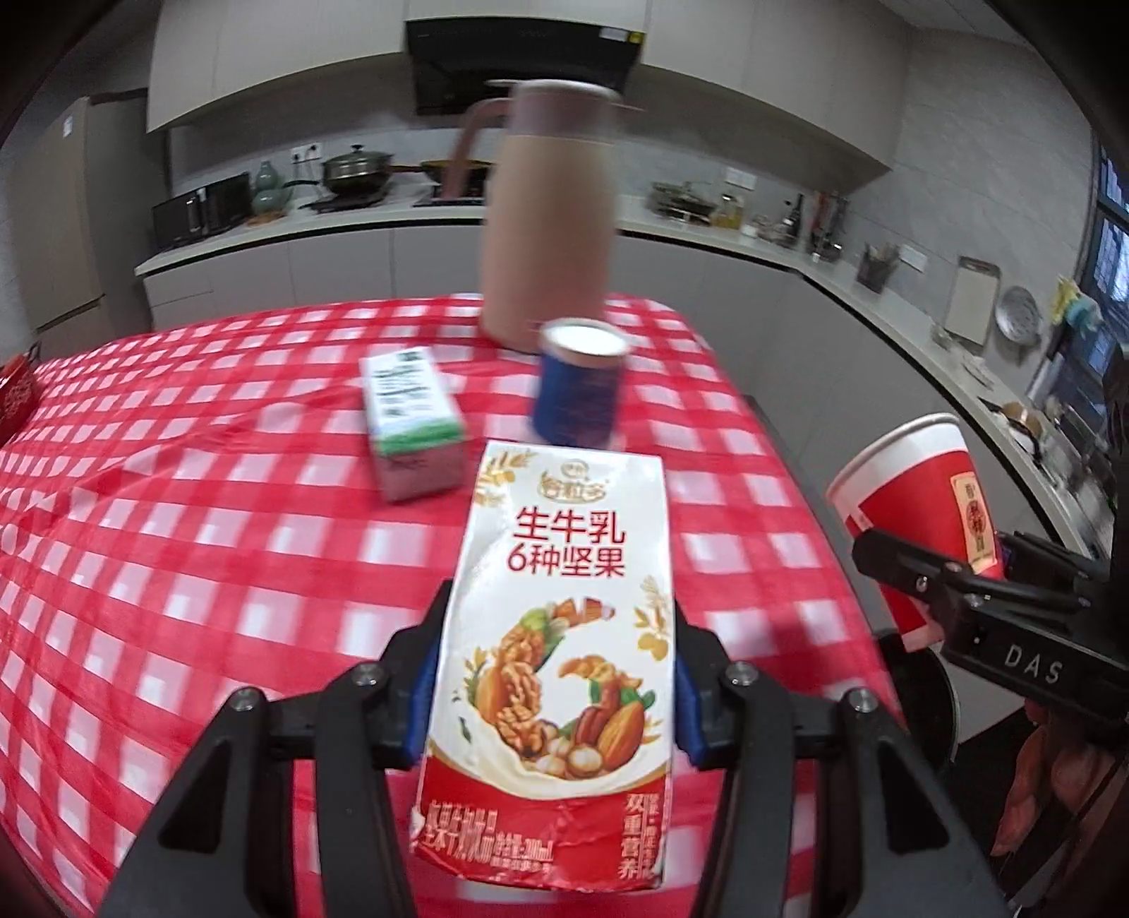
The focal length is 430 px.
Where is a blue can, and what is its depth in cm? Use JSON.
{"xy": [582, 352], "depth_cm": 24.2}
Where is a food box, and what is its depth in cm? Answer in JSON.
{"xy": [417, 431], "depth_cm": 24.5}
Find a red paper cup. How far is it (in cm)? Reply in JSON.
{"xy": [915, 486], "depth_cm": 11.9}
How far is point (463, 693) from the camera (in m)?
0.084
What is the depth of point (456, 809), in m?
0.068
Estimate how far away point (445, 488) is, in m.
0.264
